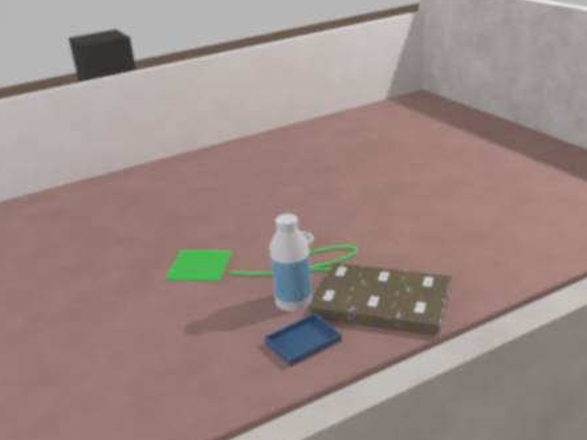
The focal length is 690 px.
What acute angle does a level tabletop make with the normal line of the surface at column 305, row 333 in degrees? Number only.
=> 89
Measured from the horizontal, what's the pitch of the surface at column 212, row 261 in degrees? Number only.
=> 0
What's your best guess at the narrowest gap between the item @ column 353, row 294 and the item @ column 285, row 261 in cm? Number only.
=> 1.2
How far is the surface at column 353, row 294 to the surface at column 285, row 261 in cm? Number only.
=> 11.3
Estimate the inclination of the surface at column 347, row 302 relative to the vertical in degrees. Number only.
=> 90
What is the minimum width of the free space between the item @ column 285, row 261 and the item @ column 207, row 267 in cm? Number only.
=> 10.7
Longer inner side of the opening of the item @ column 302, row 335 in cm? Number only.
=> 8.1
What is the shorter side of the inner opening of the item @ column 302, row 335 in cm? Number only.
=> 5.9
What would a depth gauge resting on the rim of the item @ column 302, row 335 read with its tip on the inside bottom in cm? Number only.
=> 1.1
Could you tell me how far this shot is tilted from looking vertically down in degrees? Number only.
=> 62
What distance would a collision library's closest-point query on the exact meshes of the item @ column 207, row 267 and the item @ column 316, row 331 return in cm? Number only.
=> 17.9
